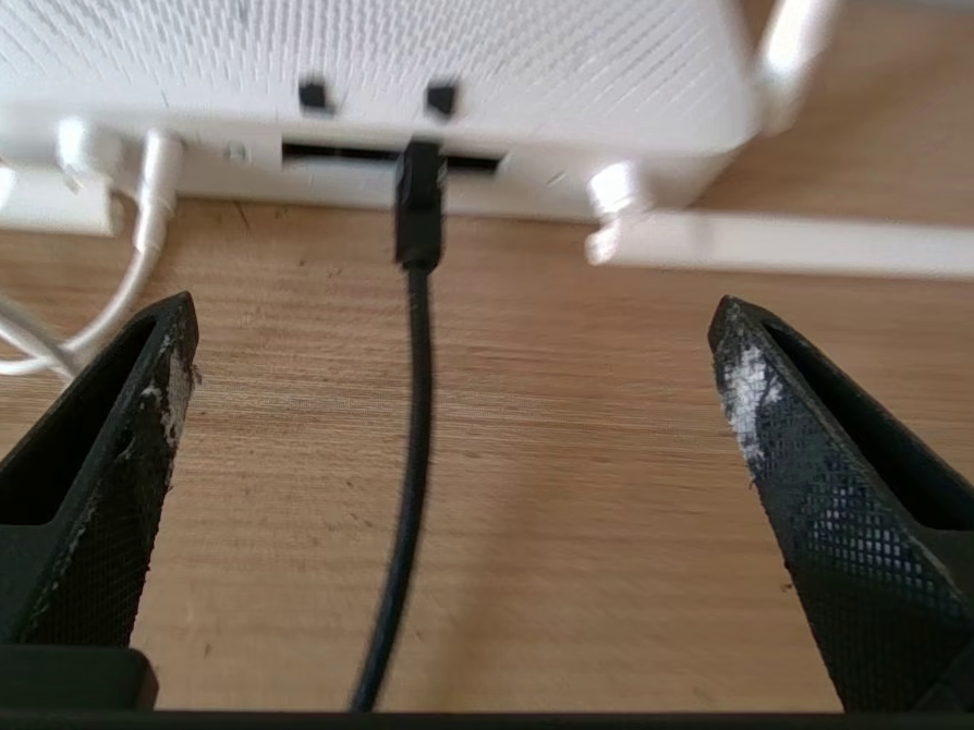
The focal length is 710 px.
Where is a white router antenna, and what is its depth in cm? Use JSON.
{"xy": [790, 77], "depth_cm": 19.7}
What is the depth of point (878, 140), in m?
0.252
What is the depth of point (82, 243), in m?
0.191
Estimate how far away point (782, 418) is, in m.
0.099
